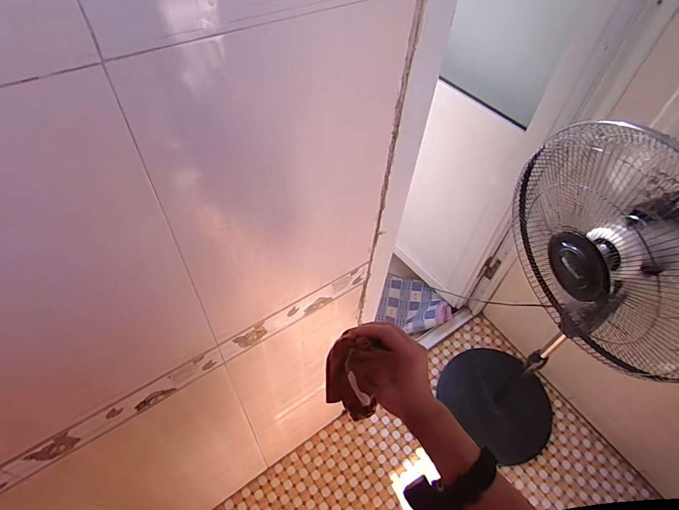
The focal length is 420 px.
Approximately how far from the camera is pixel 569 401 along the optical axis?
1493 millimetres

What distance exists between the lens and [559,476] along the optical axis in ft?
4.50

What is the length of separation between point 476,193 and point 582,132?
2.680 ft

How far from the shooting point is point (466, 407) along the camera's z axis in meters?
1.49

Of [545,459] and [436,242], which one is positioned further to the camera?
[436,242]

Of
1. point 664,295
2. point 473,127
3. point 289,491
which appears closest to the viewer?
point 664,295

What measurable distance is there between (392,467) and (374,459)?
0.03m

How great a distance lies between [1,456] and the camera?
1.728 ft

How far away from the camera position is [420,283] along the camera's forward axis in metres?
1.82

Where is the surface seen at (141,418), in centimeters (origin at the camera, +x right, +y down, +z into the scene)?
(-31.4, 25.8, 66.5)

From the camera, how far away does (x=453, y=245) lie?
5.326 feet

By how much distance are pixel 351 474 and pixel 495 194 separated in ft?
3.21

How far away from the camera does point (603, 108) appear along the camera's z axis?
0.94 meters

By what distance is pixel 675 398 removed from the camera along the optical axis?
1.11m

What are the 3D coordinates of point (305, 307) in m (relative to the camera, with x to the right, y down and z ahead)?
(-0.060, 0.094, 0.741)

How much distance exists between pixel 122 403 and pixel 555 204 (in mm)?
739

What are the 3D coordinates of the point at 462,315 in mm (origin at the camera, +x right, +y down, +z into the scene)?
(514, 251, 1722)

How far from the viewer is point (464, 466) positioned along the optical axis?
1.506ft

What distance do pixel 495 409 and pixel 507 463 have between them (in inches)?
6.85

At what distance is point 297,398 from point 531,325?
2.995 ft

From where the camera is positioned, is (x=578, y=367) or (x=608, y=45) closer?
(x=608, y=45)

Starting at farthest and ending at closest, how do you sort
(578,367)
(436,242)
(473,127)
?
(436,242) > (578,367) > (473,127)

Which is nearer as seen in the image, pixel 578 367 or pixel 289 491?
pixel 289 491
